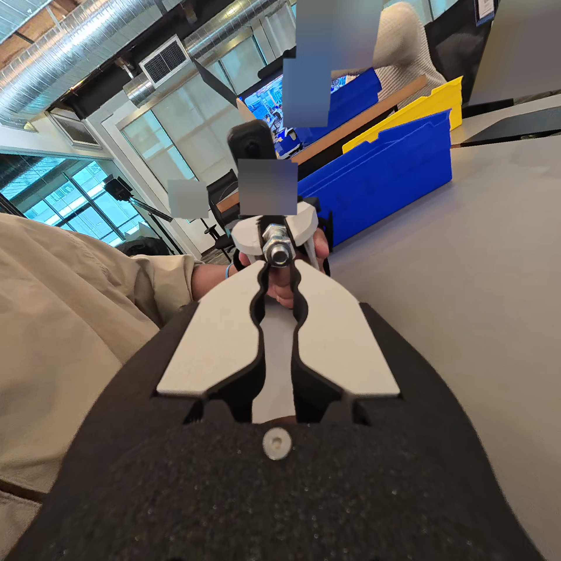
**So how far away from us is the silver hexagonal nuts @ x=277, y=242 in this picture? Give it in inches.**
Approximately 5.2 in.

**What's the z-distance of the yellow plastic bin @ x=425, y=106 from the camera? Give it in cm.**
I'd estimate 57.8 cm.

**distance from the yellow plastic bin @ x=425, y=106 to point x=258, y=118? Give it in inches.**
It comes to 139.4 in.

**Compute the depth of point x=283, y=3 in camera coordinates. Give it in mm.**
That's 3633 mm.

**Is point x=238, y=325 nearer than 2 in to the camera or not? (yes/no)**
no

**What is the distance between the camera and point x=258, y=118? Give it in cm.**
I'd estimate 345.2 cm.

